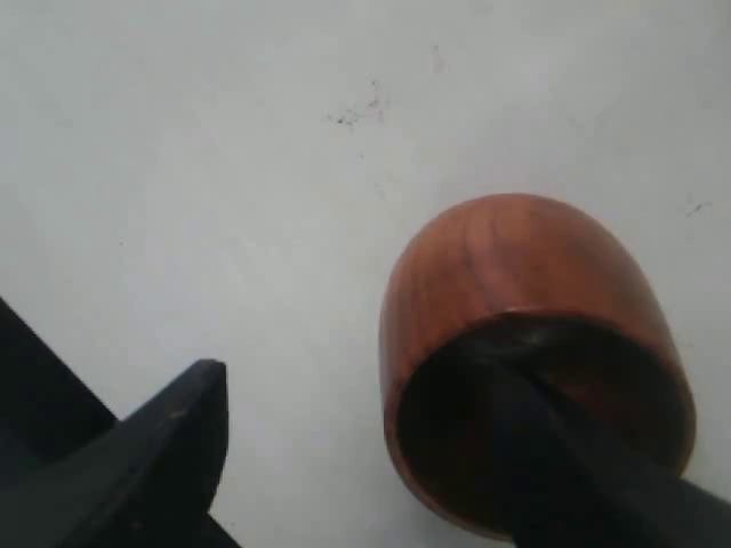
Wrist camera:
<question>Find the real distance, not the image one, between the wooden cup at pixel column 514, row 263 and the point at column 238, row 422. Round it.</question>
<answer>About 16 cm</answer>
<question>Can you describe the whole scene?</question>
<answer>A close view looks onto a pale surface with a few small dark and reddish marks. A glossy reddish-brown, hollow, rounded object lies on its side toward the right. Two blurry dark gripper fingers come in from the bottom, and a dark area fills the lower left corner.</answer>
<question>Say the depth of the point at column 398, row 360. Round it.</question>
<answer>About 12 cm</answer>
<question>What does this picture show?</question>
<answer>A reddish-brown cup-like object lies on its side on a pale, slightly marked surface, with dark gripper fingers near it.</answer>
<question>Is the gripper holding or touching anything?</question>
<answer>One dark finger reaches over the opening of a reddish-brown object, but it isn't clear whether they touch.</answer>
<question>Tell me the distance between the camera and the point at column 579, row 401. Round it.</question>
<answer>About 16 cm</answer>
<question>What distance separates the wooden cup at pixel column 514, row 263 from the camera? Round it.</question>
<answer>About 12 cm</answer>
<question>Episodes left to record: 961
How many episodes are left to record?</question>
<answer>961 episodes</answer>
